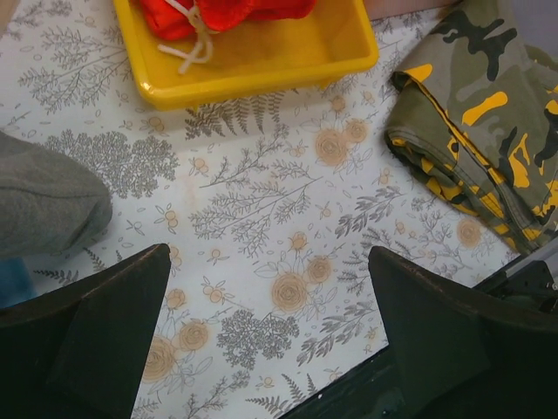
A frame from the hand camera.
On the horizontal axis of the image, the drawstring @ (204, 43) is positioned relative to the gripper on the left.
With respect to the yellow tray @ (262, 57), the fingertips show up on the right side of the frame.
